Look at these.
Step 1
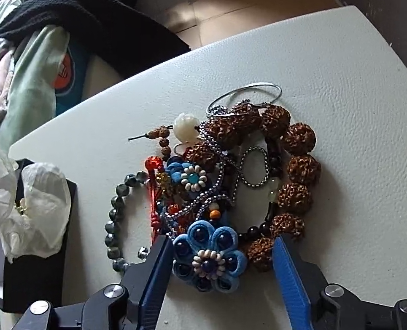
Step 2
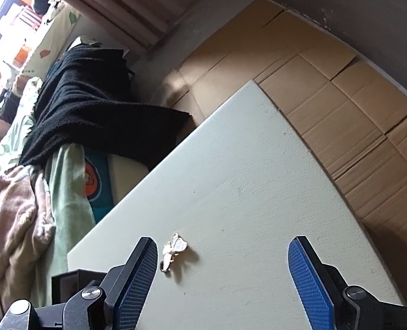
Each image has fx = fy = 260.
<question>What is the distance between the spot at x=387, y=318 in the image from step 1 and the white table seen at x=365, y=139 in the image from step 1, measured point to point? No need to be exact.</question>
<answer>~108mm</answer>
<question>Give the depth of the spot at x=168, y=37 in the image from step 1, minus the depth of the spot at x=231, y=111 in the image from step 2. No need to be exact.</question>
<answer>502mm</answer>
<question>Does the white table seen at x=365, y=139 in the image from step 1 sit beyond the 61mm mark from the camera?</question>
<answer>yep</answer>
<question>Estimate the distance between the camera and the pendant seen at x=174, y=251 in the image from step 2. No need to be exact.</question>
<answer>~259mm</answer>
